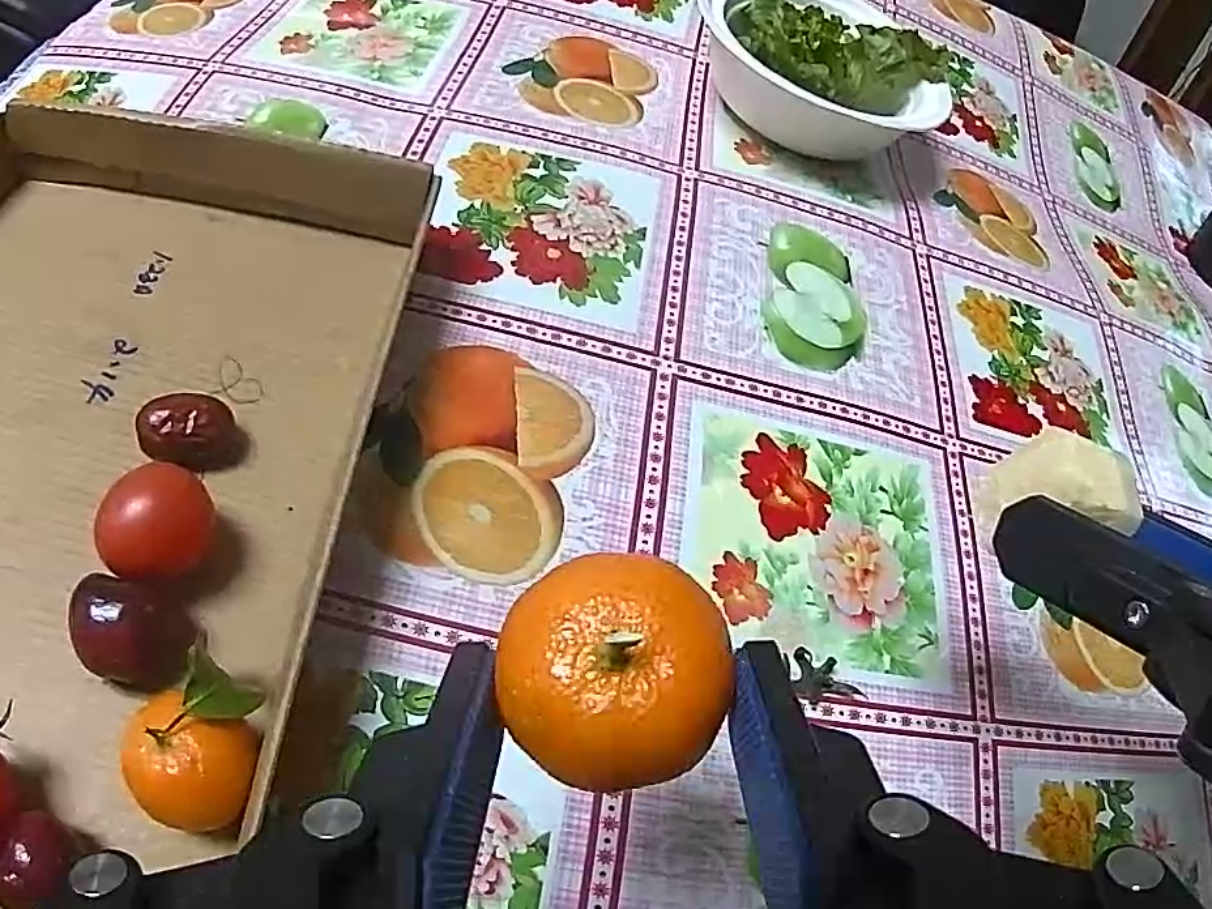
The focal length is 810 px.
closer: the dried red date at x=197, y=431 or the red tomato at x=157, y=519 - the red tomato
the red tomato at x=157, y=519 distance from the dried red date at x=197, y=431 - 0.04 m
